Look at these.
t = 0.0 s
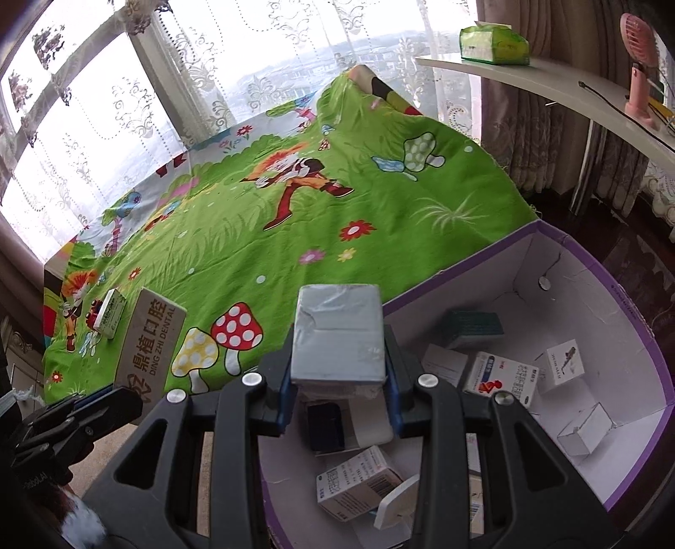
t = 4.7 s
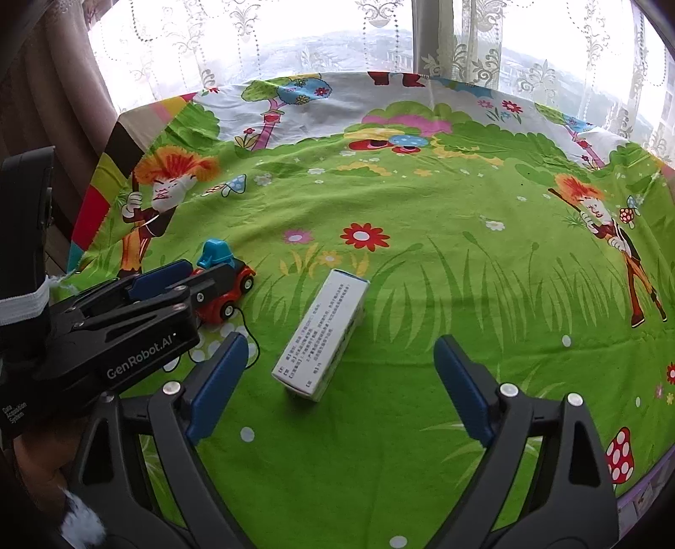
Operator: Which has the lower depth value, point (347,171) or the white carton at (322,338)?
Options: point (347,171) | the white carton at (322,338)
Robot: the white carton at (322,338)
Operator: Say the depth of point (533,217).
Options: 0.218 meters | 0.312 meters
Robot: 0.218 meters
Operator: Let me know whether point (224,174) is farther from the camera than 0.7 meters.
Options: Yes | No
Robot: No
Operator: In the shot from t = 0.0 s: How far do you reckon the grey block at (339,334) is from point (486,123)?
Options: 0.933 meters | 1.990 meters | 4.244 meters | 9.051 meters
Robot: 0.933 meters
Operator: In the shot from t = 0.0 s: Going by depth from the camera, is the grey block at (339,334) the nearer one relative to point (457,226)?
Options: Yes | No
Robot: Yes
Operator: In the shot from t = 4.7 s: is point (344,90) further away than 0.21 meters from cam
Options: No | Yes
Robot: Yes
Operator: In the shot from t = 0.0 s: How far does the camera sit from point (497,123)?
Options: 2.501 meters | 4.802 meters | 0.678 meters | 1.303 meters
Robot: 0.678 meters
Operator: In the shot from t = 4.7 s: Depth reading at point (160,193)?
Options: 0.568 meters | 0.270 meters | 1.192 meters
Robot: 0.270 meters
